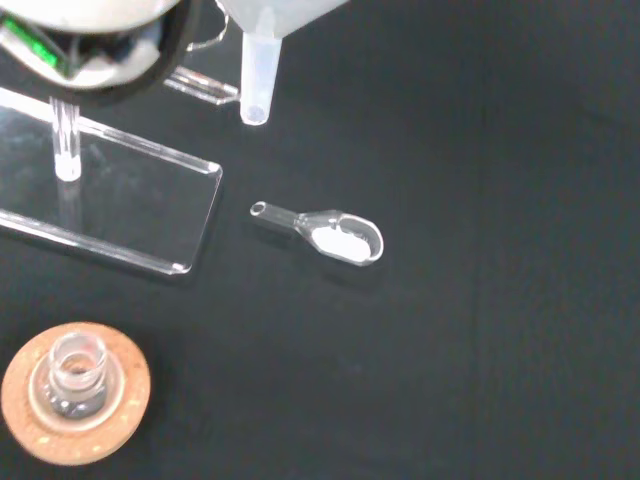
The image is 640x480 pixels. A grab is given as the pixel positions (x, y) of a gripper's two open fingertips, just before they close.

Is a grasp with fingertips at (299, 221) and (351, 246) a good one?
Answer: No

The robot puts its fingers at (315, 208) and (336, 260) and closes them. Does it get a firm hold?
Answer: Yes

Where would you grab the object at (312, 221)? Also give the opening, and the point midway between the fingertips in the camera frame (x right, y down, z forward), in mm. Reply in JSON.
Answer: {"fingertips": [[321, 260], [338, 206]], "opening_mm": 52, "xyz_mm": [6, -7, 477]}

